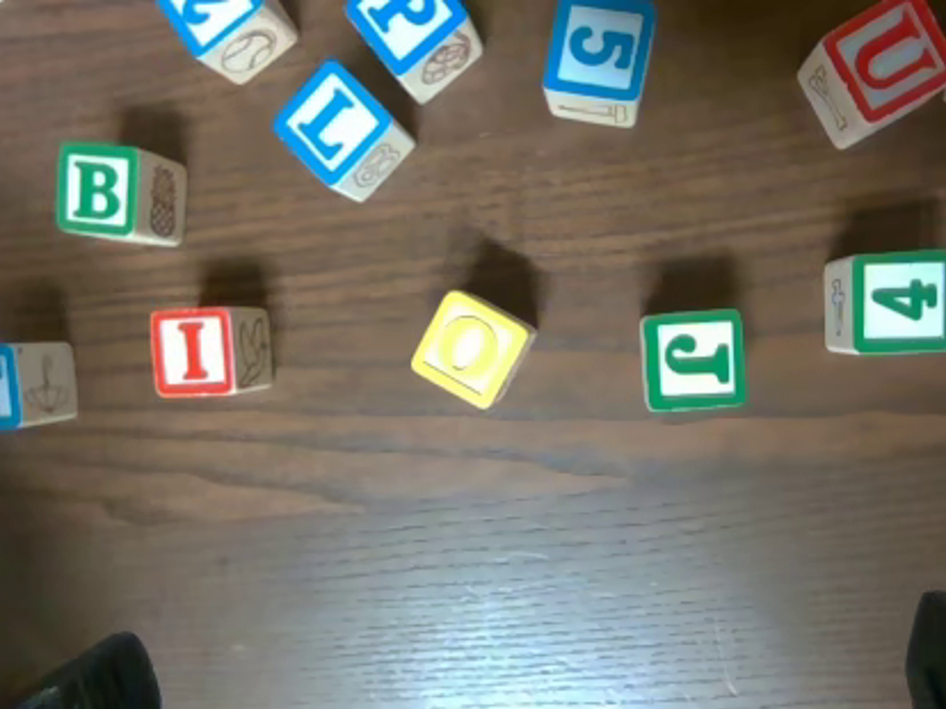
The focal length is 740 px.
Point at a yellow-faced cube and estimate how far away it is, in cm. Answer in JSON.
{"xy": [478, 339], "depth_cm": 23.9}
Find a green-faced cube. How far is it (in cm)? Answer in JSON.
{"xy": [890, 289], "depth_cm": 22.1}
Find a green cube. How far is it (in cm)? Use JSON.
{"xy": [122, 186], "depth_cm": 25.0}
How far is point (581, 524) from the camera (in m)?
0.27
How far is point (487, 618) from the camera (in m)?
0.28
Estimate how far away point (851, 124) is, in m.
0.23
